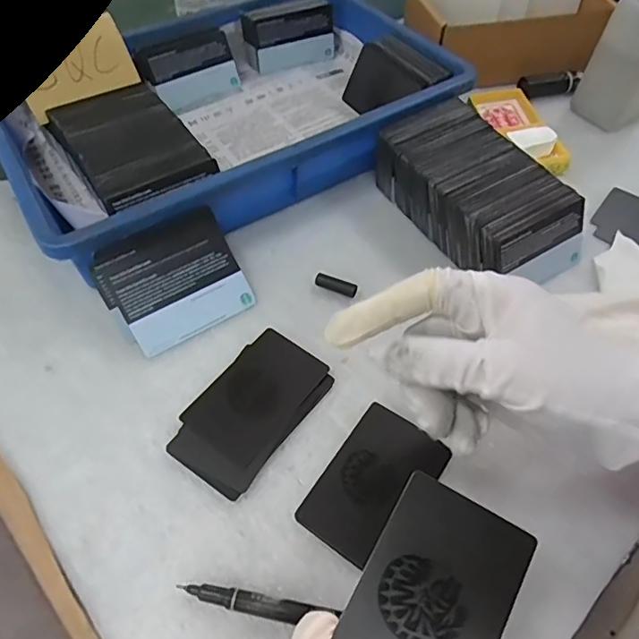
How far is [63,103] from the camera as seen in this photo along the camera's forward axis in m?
0.42

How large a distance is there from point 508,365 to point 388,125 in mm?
250

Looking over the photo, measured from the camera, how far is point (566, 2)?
0.52 m

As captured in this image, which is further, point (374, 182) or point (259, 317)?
point (374, 182)

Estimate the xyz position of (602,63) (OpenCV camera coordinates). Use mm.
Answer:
(253, -229, 461)

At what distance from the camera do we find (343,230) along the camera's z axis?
0.41 metres

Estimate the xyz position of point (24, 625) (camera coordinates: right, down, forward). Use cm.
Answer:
(-14.4, 14.9, 25.1)

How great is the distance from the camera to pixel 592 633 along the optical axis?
37.8cm

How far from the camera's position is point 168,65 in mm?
480

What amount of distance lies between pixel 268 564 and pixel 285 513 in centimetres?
2.7

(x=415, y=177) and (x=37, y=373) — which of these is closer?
(x=37, y=373)

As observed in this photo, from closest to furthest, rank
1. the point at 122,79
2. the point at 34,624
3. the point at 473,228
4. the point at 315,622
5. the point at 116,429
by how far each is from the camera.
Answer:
the point at 315,622, the point at 34,624, the point at 116,429, the point at 473,228, the point at 122,79

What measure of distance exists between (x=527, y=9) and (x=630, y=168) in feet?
0.71

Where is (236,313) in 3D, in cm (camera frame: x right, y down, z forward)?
(-5.8, -0.4, 36.4)

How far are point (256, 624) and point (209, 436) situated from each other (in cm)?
10.1

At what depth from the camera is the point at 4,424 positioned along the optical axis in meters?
0.31

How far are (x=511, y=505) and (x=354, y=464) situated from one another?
0.09 m

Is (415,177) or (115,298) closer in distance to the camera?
(115,298)

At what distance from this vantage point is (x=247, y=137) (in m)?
0.47

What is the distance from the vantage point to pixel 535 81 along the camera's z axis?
518 millimetres

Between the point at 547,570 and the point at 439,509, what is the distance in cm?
9.8

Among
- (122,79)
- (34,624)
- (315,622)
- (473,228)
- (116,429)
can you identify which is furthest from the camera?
(122,79)

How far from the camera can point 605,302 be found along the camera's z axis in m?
0.36
